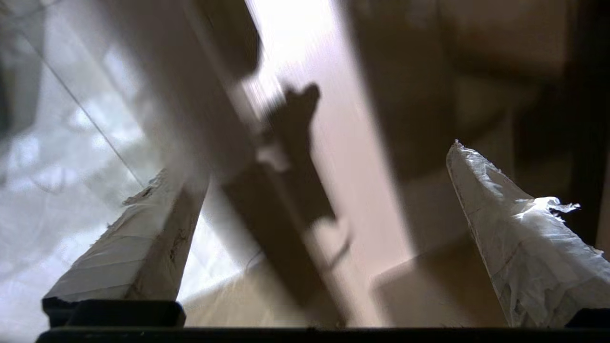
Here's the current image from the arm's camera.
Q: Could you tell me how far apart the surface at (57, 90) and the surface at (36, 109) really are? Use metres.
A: 0.039 m
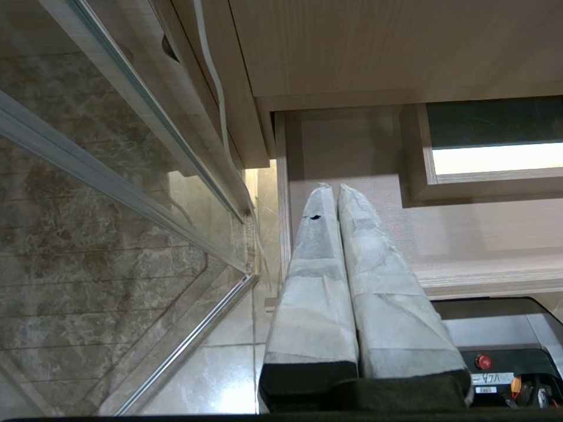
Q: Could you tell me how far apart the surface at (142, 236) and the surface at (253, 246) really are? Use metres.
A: 0.287 m
